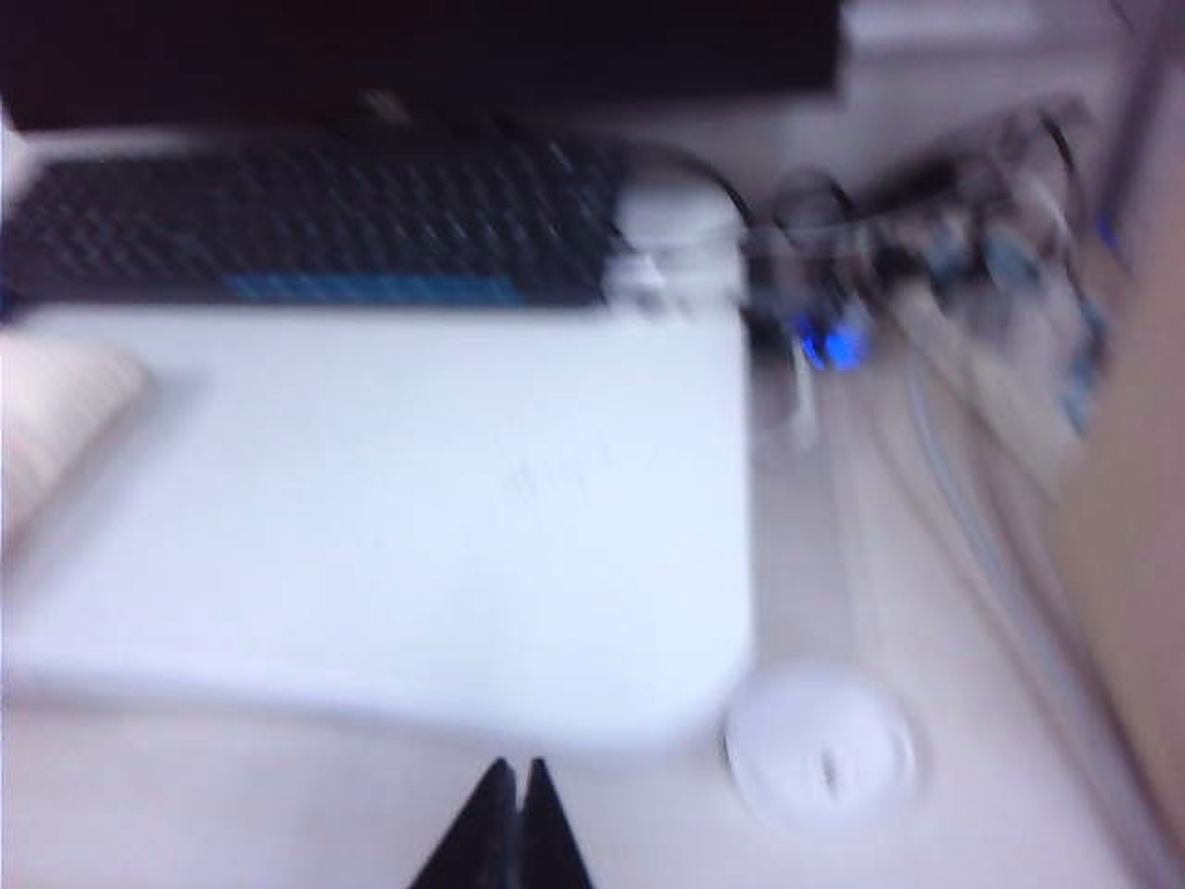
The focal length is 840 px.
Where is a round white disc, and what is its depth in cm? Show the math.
Location: (819, 751)
Endpoints: (728, 765), (908, 720)
Size in the image = √((908 − 728)² + (765 − 720)²) = 186 px
Physical size ≈ 7.2 cm
Distance from the camera = focal length × physical size / size in the image = 840 × 7.2 / 186 = 32.5 cm
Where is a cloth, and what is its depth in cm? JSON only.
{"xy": [56, 436], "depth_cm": 39.5}
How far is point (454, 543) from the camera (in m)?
0.35
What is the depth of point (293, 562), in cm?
34.6
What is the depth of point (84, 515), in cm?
37.9
